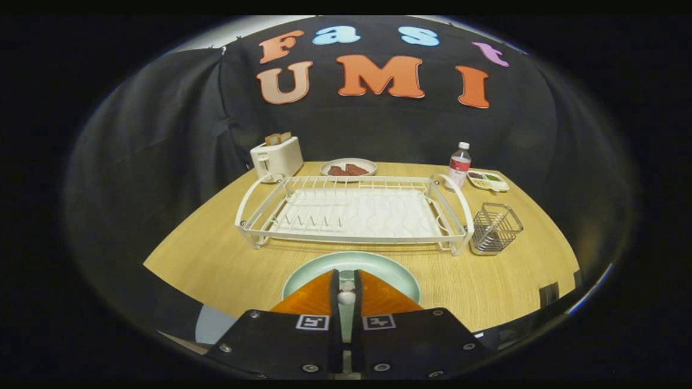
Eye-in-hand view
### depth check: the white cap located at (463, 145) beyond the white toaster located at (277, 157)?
no

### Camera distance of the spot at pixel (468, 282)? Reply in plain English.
Somewhere near 0.266 meters.

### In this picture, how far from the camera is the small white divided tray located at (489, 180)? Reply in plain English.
The small white divided tray located at (489, 180) sits about 0.596 meters away.

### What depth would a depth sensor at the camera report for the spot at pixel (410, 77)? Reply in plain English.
Maybe 0.602 meters.

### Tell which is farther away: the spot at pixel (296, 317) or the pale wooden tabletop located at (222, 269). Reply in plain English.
It would be the pale wooden tabletop located at (222, 269).

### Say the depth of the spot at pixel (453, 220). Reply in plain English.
I'd say 0.332 meters.

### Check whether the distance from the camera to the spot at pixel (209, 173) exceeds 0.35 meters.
yes

